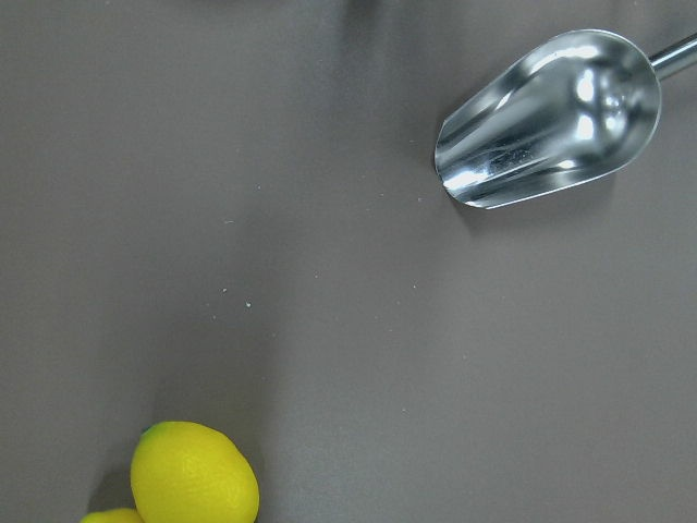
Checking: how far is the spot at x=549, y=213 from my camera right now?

About 36.3 cm.

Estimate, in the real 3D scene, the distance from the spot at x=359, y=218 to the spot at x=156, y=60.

About 18.2 cm.

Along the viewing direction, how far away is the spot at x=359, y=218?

About 35.6 cm.

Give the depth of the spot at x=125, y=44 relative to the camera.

About 35.4 cm.

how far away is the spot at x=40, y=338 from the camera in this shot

About 34.3 cm.

